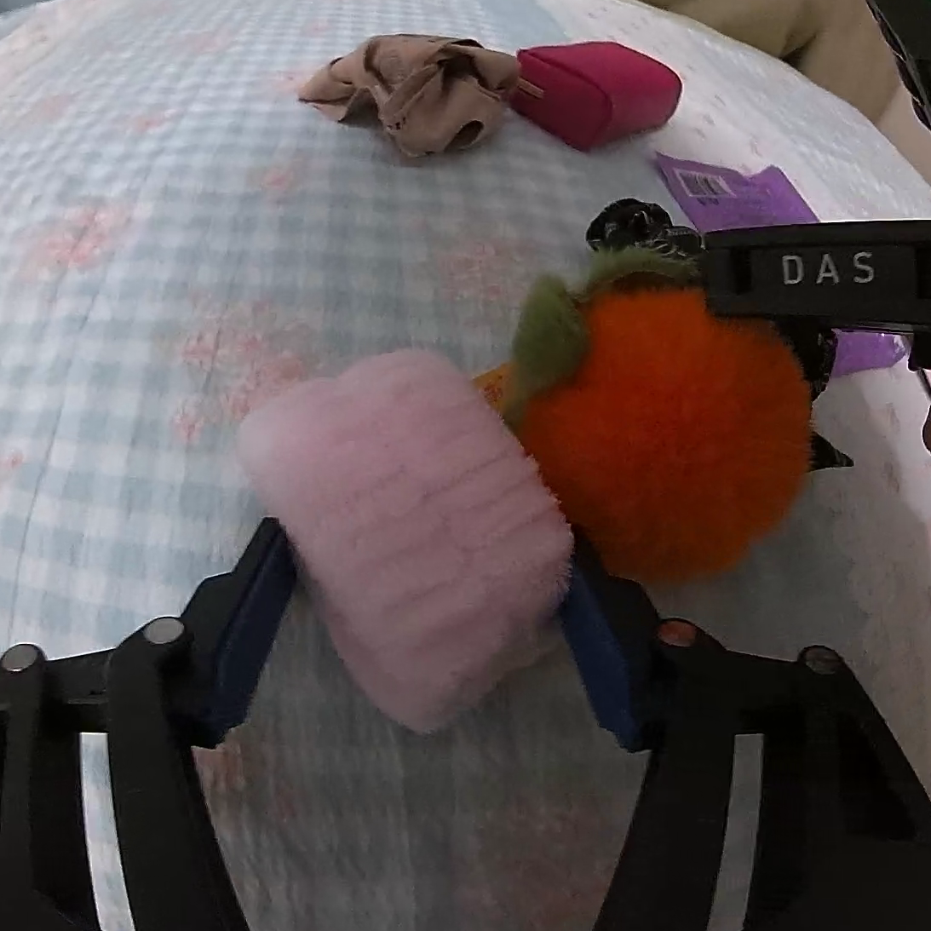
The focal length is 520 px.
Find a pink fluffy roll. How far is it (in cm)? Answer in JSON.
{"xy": [433, 543], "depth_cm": 9.9}
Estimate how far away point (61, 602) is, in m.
0.10
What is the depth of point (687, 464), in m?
0.10
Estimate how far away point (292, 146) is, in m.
0.23
